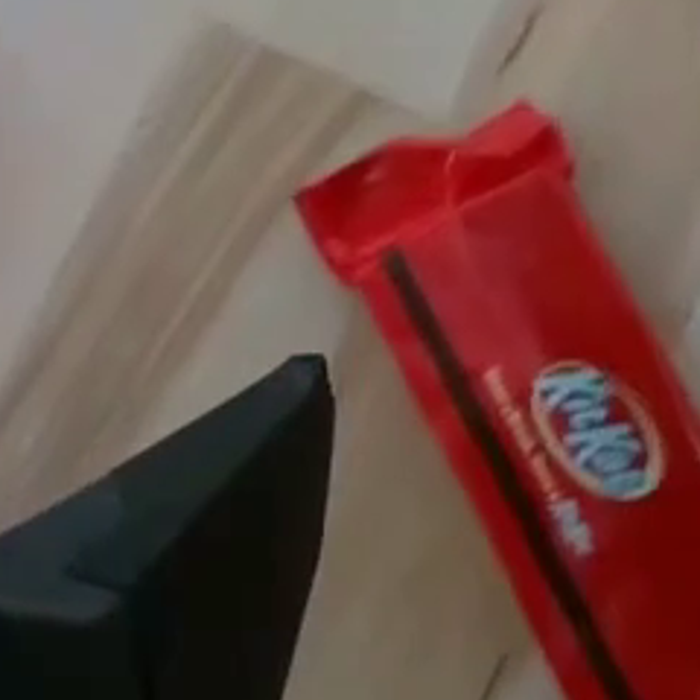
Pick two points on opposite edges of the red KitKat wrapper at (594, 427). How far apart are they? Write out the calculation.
Real size: about 3.0 cm
Edges: (469, 495), (677, 383)
Size in the image = sqrt((677 - 469)^2 + (495 - 383)^2) = 236 px
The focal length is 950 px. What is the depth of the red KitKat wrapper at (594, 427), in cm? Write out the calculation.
Depth = focal length * real size / size in the image = 950 * 3.0 / 236 = 12.1 cm
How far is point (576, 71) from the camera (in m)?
0.137
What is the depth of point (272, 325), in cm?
13.7
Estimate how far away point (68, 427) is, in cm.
13.9
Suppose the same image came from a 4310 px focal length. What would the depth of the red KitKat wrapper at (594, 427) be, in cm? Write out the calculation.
Depth = focal length * real size / size in the image = 4310 * 3.0 / 236 = 54.8 cm
